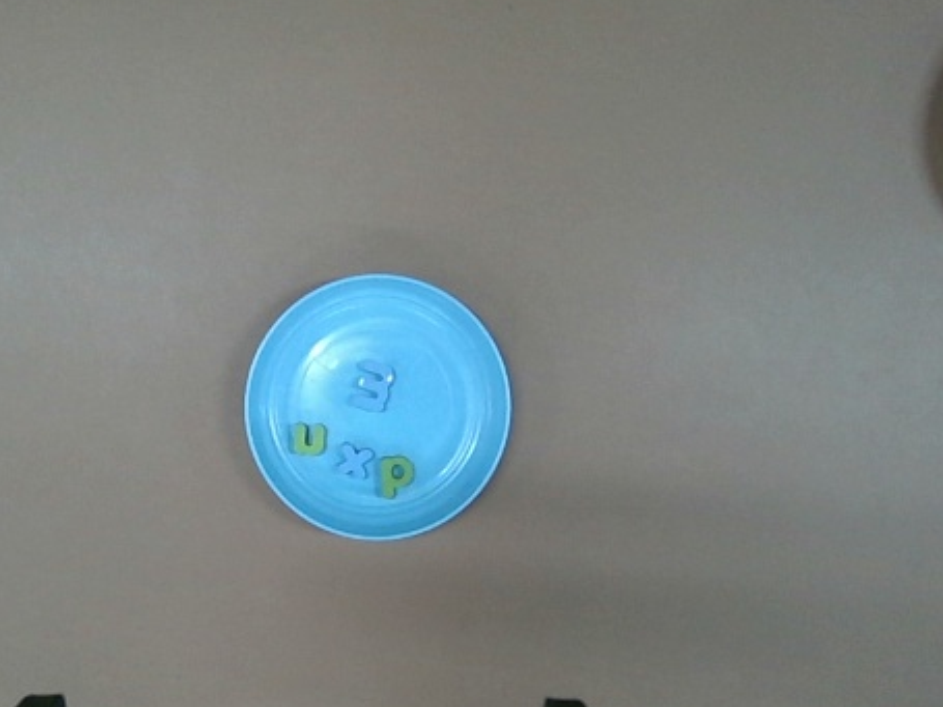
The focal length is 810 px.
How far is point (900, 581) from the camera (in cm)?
65.4
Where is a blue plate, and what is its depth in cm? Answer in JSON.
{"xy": [378, 384], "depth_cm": 62.4}
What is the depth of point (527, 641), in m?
0.649
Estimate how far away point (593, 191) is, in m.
0.618
